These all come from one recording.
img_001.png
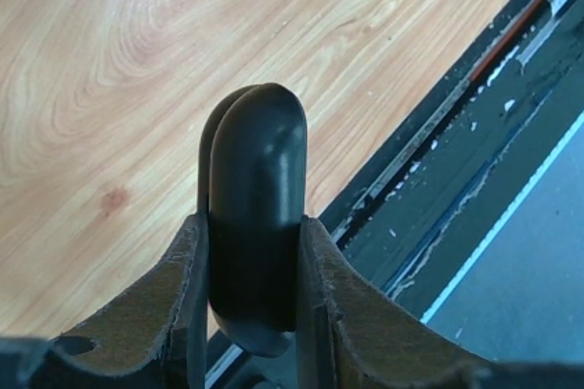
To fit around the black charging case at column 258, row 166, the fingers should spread 2.2cm.
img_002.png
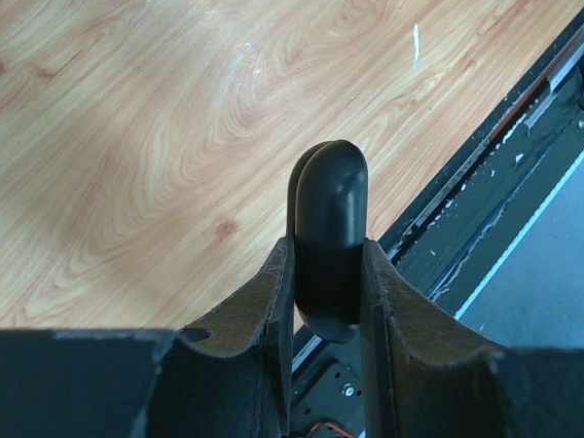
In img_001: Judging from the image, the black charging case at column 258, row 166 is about 6.2cm long.
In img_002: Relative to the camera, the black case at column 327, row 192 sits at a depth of 13.2cm.
